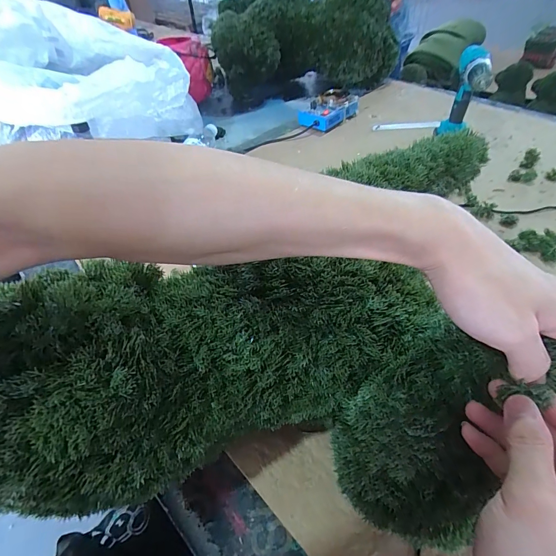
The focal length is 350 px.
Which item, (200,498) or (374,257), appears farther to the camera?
(200,498)

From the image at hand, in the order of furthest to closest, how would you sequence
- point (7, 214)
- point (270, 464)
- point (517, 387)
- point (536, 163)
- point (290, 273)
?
point (536, 163) → point (270, 464) → point (290, 273) → point (517, 387) → point (7, 214)

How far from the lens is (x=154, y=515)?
0.460m

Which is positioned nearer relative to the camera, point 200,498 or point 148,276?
point 148,276

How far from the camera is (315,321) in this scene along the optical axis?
0.939 feet

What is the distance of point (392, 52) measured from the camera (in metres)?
1.042

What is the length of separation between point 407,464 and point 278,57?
108.5cm

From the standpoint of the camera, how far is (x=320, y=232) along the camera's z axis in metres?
0.203

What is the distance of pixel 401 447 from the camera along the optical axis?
254 millimetres

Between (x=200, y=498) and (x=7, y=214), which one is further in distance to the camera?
(x=200, y=498)

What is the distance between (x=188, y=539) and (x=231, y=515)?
0.046 m

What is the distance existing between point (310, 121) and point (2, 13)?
82.8cm

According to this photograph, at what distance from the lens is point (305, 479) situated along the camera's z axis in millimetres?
378

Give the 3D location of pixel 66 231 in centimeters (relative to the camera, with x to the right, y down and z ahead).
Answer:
(-11.5, -2.5, 19.0)

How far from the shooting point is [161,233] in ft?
0.637

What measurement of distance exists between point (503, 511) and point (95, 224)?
0.857ft

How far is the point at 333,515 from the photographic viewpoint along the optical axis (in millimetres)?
357

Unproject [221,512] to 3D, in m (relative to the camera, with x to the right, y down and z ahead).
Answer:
(-0.059, 0.247, 0.367)

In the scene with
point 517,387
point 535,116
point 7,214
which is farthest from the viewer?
point 535,116

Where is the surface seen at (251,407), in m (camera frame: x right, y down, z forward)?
(-0.022, 0.109, 0.294)

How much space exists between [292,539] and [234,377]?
19.7cm

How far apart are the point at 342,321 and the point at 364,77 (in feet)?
3.382

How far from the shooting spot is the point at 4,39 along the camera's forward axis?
92.9 cm
